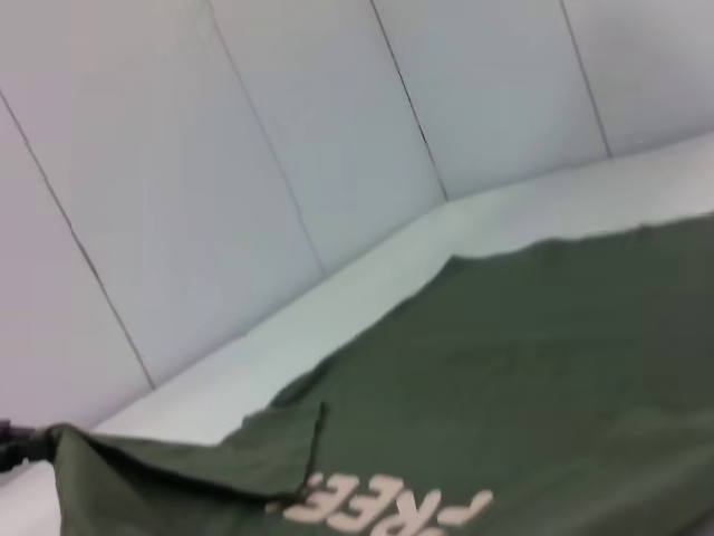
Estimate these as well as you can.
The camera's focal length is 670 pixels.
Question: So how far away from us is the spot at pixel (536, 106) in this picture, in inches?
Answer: 48 inches

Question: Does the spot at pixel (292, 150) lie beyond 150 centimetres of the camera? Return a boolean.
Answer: false

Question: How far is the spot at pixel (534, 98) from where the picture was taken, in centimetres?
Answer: 121 centimetres

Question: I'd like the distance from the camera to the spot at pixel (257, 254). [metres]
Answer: 1.12 metres

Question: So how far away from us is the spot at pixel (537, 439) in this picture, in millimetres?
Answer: 456 millimetres

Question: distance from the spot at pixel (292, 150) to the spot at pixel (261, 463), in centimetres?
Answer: 71 centimetres

